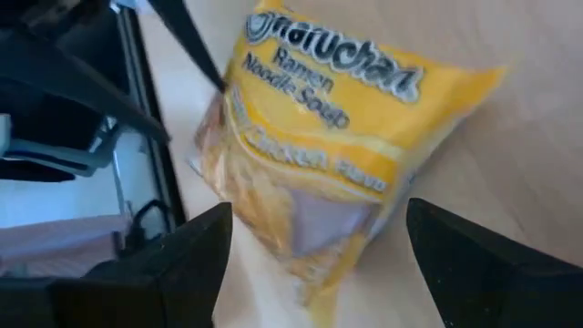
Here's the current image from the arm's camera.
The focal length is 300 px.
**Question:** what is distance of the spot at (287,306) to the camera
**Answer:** 166 millimetres

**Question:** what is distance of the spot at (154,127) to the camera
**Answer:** 157 millimetres

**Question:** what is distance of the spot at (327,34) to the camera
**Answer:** 115 millimetres

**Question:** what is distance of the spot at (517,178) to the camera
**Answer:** 108 millimetres

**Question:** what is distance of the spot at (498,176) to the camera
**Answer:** 112 millimetres

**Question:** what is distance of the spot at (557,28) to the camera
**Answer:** 105 millimetres

